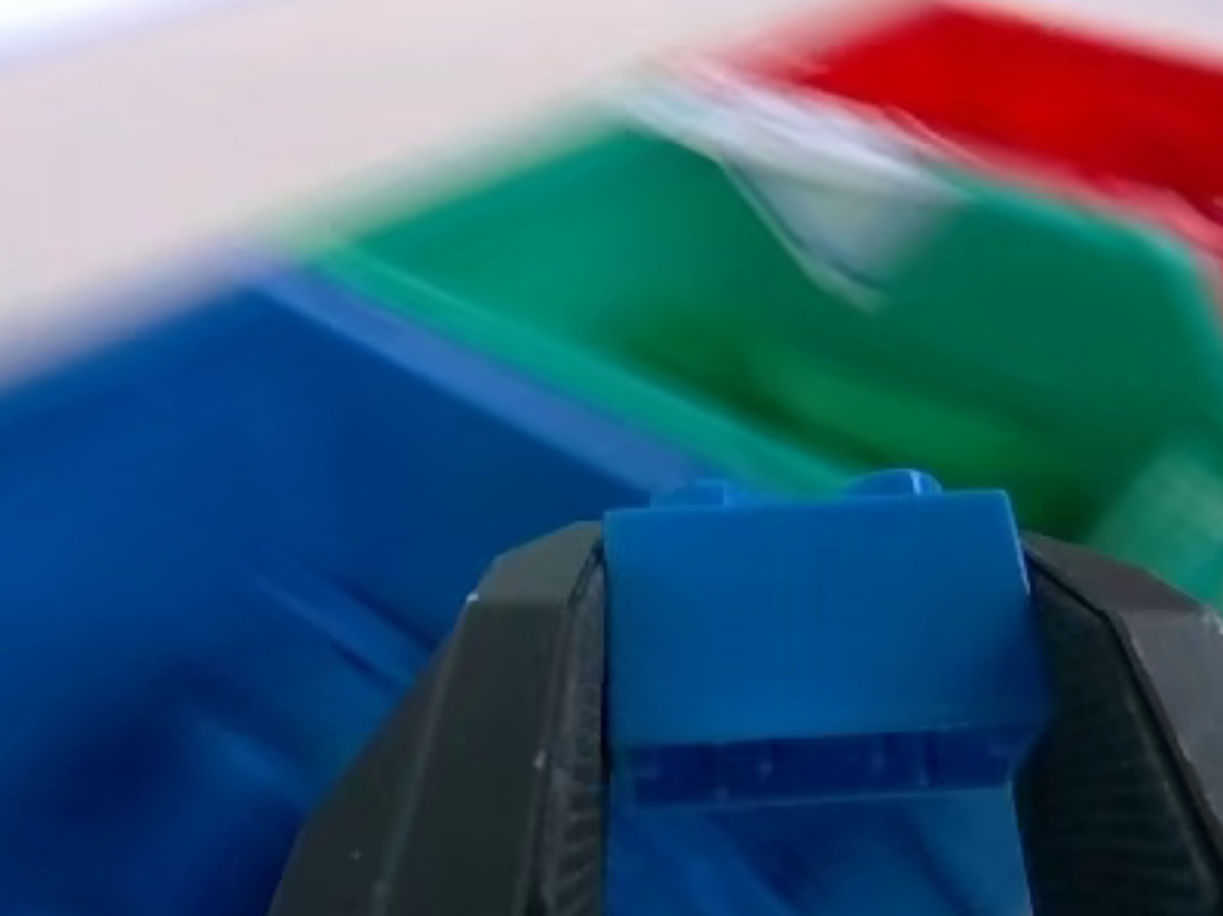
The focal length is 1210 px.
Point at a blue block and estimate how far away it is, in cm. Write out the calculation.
Position in the image: (801, 647)
Opposite edges: (815, 502), (835, 799)
Span in the image = sqrt((835 - 815)**2 + (799 - 502)**2) = 298 px
True span ~ 2.3 cm
Depth = focal length * true span / span in the image = 1210 * 2.3 / 298 = 9.3 cm
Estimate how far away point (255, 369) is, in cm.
21.3
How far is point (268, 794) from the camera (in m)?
0.206
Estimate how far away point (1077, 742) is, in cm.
7.9
